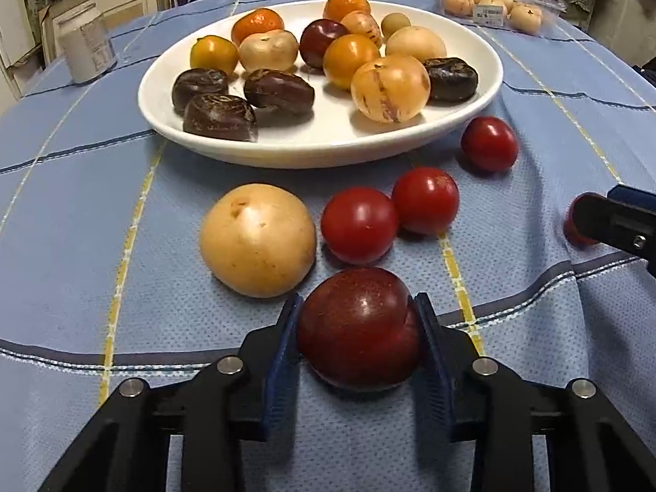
**Does the dark red plum at 360,331 stretch wider than 5 cm? Reply YES or NO.**
NO

**At what distance from the camera does the tan round fruit at 258,241 appear?**
11.2 cm

**which is deeper the white plate at 324,150 or the dark red plum at 360,331**
The white plate

**Let me check the distance from the white plate at 324,150 to the tan round fruit at 258,241.**
4.7 cm

